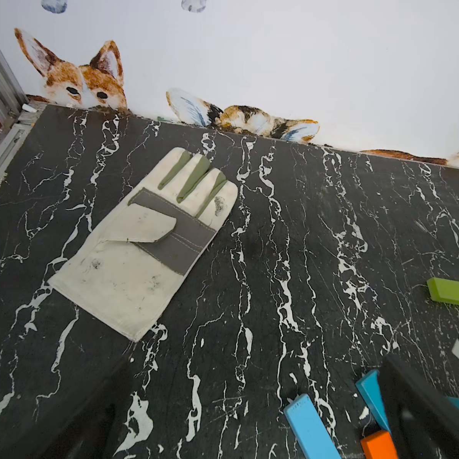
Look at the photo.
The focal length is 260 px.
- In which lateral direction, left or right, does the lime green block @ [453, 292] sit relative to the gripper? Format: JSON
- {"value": "right"}
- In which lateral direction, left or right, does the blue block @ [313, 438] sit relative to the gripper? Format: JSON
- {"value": "right"}
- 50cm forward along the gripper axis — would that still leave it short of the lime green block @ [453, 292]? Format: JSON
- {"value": false}
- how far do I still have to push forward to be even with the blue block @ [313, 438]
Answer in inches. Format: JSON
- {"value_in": 2.9}
